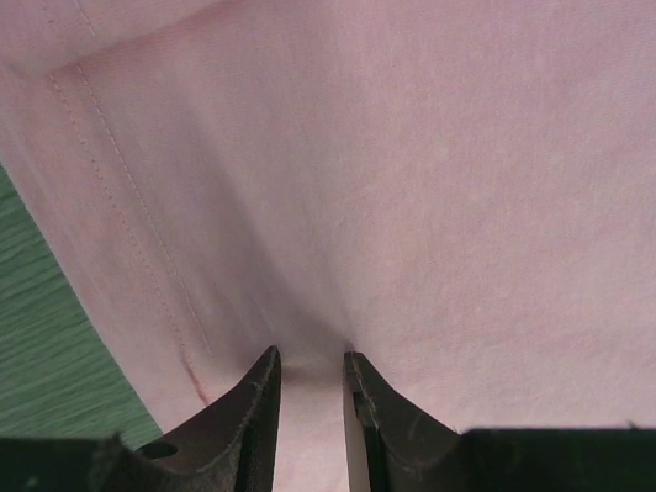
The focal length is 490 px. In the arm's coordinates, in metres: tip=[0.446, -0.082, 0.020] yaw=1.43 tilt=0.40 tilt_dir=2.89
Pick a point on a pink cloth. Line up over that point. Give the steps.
Pink cloth: at (465, 191)
Going straight down, the gripper lands at: (314, 350)
Gap right in the image ~ 0.041 m
Gap up in the image ~ 0.051 m
Image right, in the arm's axes = (cos(yaw), sin(yaw)) = (cos(1.43), sin(1.43)) = (0.140, 0.990)
Image up, in the arm's axes = (-sin(yaw), cos(yaw)) = (-0.990, 0.140)
Move = gap right * image right + gap up * image up = 0.041 * (0.140, 0.990) + 0.051 * (-0.990, 0.140) = (-0.045, 0.048) m
New position = tip + move = (0.446, -0.082) + (-0.045, 0.048) = (0.401, -0.034) m
Distance to move = sqrt((-0.045)**2 + 0.048**2) = 0.066 m
Lined up before the move (within 0.02 m)? 0.066 >= 0.02, so no
